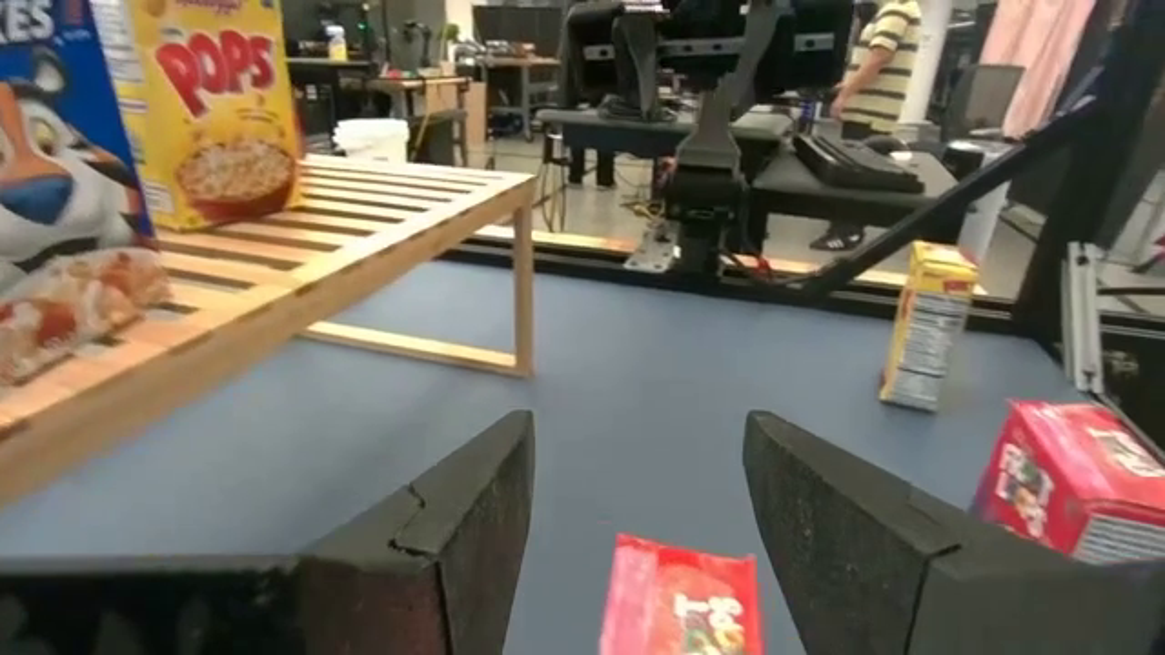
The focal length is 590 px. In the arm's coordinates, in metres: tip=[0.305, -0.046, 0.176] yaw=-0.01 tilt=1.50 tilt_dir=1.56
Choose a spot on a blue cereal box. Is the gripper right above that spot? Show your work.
Blue cereal box: pixel (82, 279)
Spot straight below the gripper: below the picture
Gap right in the picture ≈ -0.157 m
Gap up in the picture ≈ 0.067 m
Picture right, in the arm's axes = (cos(yaw), sin(yaw)) = (cos(-0.01), sin(-0.01)) = (1.000, -0.010)
Picture up, in the arm's axes = (-sin(yaw), cos(yaw)) = (0.010, 1.000)
Move = gap right * picture right + gap up * picture up = -0.157 * (1.000, -0.010) + 0.067 * (0.010, 1.000) = (-0.156, 0.069) m
Target = tip + move = (0.305, -0.046) + (-0.156, 0.069) = (0.149, 0.023) m
Length of the move = sqrt((-0.156)^2 + 0.069^2) = 0.171 m
Lined up (within 0.02 m)? 0.171 >= 0.02, so no
